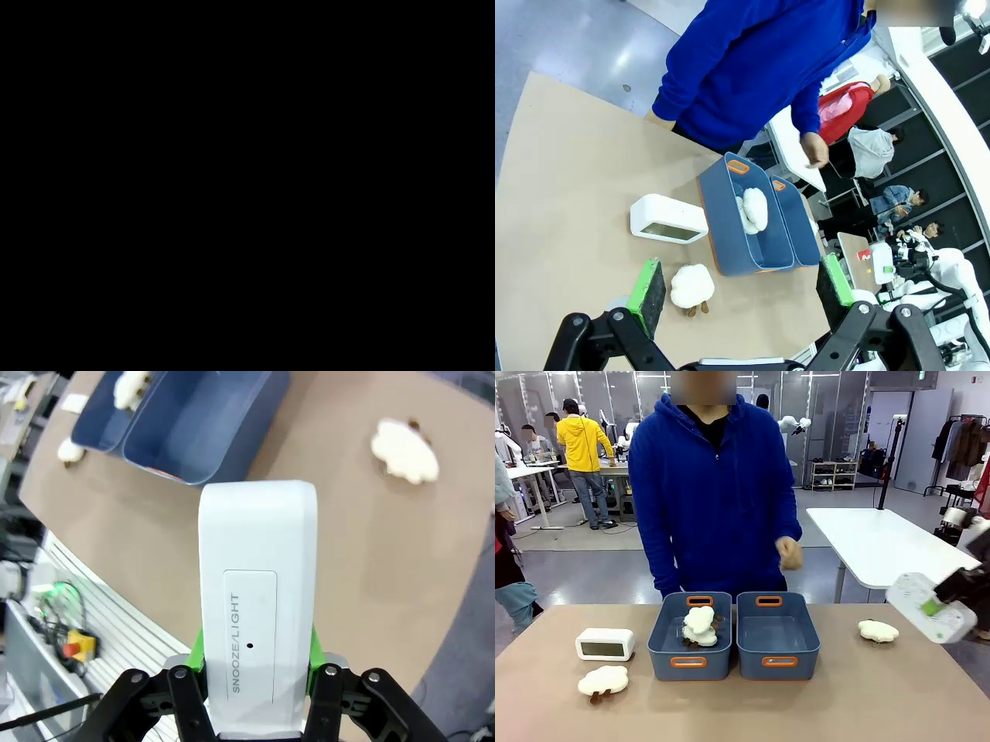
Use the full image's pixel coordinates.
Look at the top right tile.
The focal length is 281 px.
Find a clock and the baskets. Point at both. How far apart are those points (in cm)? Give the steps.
Clock: at (666, 218), depth ≈ 42.7 cm
Baskets: at (727, 225), depth ≈ 57.7 cm
Gap in the image plane ≈ 9.0 cm
Depth gap = 57.7 - 42.7 = 15.0 cm
Straight-line distance = sqrt(gap in the image plane^2 + depth gap^2) = sqrt(9.0^2 + 15.0^2) = 17.5 cm
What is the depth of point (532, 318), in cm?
24.7
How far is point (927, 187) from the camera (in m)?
3.907
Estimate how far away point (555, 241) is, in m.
0.322
